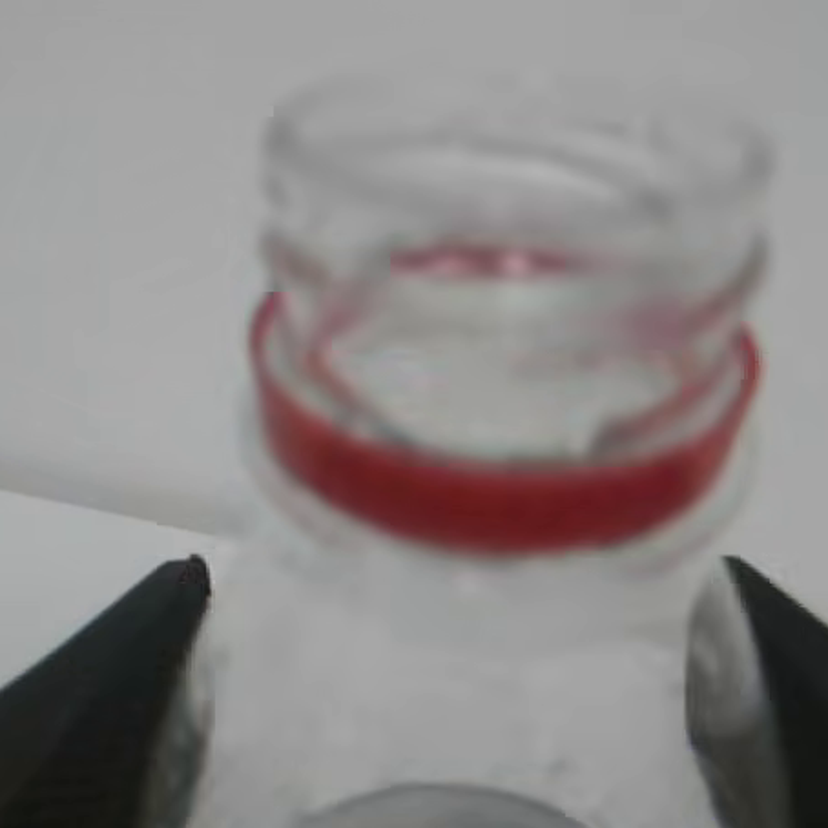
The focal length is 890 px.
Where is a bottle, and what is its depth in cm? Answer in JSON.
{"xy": [504, 351], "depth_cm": 31.4}
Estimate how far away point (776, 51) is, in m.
0.242
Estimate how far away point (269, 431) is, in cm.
35.6
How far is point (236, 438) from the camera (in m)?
0.362
